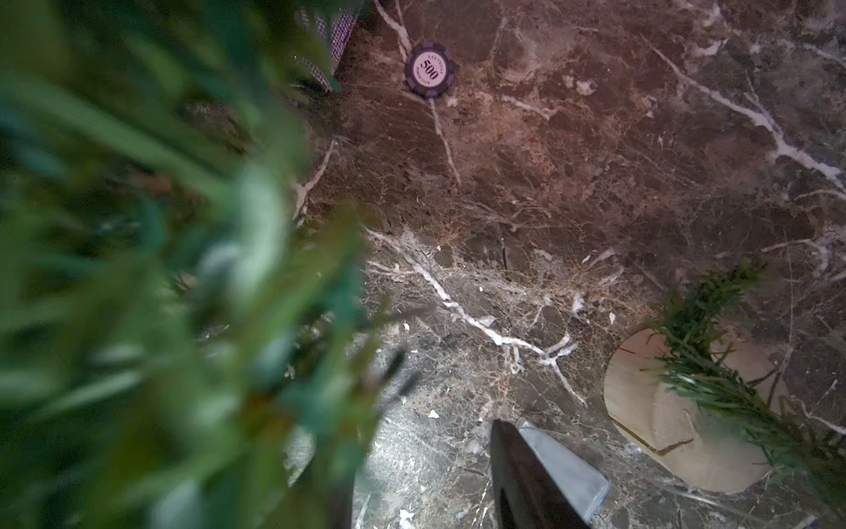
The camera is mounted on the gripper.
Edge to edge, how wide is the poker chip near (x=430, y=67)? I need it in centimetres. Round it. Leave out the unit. 4
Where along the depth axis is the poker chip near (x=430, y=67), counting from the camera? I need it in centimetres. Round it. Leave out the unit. 24
